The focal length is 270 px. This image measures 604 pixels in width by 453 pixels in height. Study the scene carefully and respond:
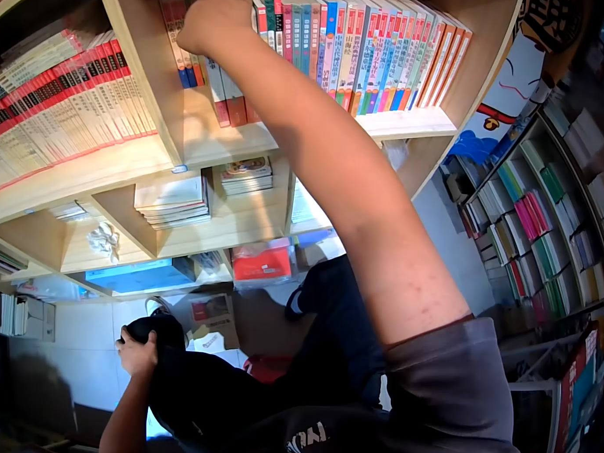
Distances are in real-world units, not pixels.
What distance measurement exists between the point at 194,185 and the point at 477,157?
127.0 centimetres

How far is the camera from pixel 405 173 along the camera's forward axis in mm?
795

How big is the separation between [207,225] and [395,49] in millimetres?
676

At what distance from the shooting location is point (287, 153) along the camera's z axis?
26.3cm

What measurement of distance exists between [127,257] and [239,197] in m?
0.41

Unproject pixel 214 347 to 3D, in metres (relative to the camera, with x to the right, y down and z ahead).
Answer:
(-0.333, 0.493, 0.964)

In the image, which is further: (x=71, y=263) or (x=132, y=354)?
(x=71, y=263)

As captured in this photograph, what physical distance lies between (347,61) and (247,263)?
0.74m

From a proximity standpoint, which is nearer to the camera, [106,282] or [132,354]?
[132,354]

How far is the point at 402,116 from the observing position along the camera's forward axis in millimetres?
523

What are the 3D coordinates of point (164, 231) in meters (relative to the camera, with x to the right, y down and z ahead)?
(-0.417, 0.016, 0.748)

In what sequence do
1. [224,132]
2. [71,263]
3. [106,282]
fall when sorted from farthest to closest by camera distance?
[106,282] → [71,263] → [224,132]

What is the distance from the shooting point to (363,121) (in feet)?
1.64

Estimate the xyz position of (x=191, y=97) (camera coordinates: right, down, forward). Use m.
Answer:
(-0.225, -0.276, 0.489)

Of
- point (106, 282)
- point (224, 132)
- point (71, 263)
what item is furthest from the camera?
point (106, 282)

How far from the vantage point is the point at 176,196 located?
63.9 centimetres

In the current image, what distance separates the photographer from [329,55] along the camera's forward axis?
1.197 ft

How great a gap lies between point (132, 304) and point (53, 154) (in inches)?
36.24

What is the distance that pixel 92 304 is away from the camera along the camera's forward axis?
1013mm

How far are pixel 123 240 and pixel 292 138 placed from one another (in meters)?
0.73

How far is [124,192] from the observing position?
0.55 meters

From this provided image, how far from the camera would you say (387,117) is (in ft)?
1.69
